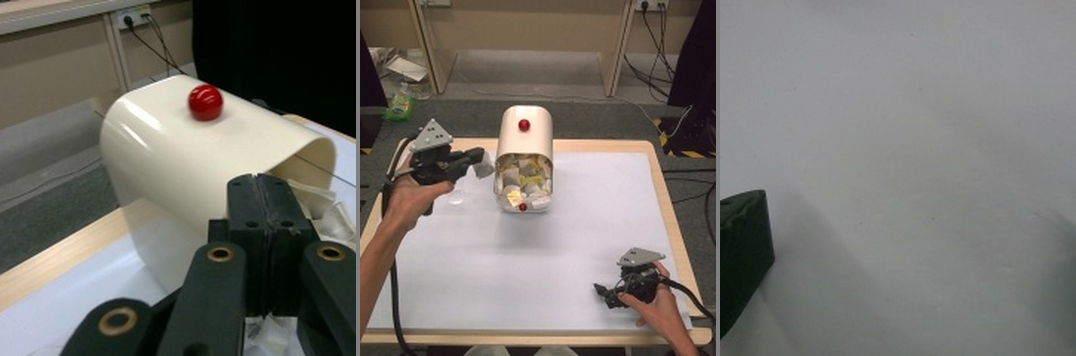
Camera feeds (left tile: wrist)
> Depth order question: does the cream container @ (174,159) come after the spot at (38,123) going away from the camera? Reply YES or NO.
NO
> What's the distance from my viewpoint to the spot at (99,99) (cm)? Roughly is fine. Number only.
210
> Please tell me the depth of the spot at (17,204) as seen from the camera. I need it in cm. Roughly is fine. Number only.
164
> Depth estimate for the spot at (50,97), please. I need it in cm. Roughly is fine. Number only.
156
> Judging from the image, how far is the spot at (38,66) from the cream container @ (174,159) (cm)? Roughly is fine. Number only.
145
